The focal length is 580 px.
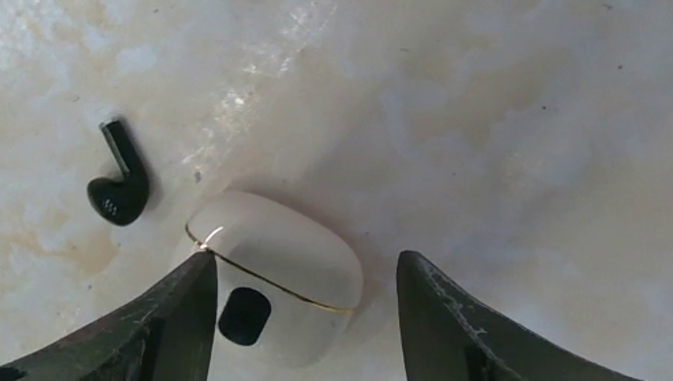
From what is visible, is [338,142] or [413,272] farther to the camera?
[338,142]

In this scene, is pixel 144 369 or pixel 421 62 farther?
pixel 421 62

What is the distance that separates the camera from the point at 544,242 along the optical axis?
16.5 centimetres

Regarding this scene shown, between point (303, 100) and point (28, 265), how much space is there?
112 mm

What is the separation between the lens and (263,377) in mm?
192

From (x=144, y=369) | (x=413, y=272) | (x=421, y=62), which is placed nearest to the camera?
(x=144, y=369)

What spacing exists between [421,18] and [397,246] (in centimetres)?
6.5

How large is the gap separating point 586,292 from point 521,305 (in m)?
0.019

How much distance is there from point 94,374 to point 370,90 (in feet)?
0.357

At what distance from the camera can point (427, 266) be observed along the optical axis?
0.130 meters

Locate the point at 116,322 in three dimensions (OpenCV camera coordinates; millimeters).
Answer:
(-37, 22, 95)

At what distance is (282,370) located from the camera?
0.190 m

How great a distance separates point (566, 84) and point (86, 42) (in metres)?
0.136

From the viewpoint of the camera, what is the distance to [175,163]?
0.573 feet

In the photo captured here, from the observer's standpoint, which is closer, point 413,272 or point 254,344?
point 413,272

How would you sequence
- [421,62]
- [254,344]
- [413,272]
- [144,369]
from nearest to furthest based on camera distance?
[144,369] < [413,272] < [421,62] < [254,344]

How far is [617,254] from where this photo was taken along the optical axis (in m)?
0.163

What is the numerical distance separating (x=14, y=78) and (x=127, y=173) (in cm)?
4.7

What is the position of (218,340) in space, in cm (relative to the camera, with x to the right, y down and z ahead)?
(-3.9, 4.9, 19.0)

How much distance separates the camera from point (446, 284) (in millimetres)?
120

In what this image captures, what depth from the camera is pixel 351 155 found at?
6.54 inches

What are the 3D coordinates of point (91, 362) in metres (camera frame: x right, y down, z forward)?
(-0.034, 0.024, 0.078)

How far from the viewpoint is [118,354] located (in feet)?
0.268
